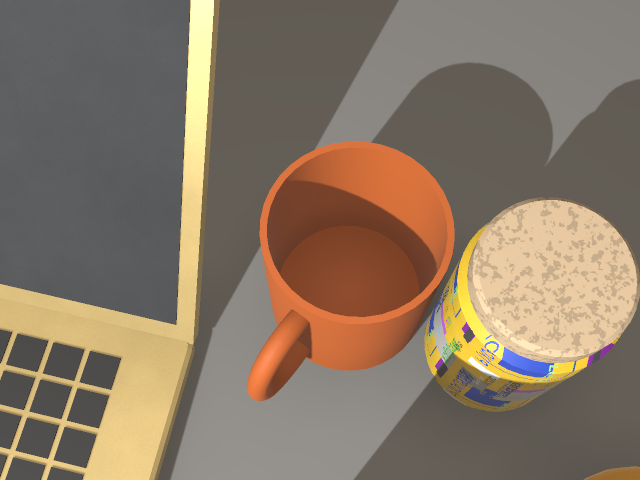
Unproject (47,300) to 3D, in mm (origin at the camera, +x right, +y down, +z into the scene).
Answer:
(-137, 30, 411)

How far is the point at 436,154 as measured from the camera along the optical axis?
46.1cm

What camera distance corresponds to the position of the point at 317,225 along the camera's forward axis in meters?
0.431

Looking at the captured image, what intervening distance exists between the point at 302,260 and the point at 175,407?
0.328 ft

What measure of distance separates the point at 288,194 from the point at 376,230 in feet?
0.289

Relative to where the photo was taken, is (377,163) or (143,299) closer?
(377,163)

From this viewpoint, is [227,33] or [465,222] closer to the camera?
[465,222]

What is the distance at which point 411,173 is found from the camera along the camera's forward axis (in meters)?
0.356

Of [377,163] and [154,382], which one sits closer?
[377,163]

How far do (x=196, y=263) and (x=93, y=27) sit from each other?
115mm

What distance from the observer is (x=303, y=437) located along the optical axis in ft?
1.338

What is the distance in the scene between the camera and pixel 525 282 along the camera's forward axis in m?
0.301

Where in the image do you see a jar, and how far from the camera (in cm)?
(531, 304), 29.9 cm

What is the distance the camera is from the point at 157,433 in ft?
1.291

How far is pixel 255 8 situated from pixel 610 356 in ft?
0.929

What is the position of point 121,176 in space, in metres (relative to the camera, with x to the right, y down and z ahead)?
(-0.087, -0.028, 0.358)

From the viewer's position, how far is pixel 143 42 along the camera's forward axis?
0.320m

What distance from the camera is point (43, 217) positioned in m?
0.380
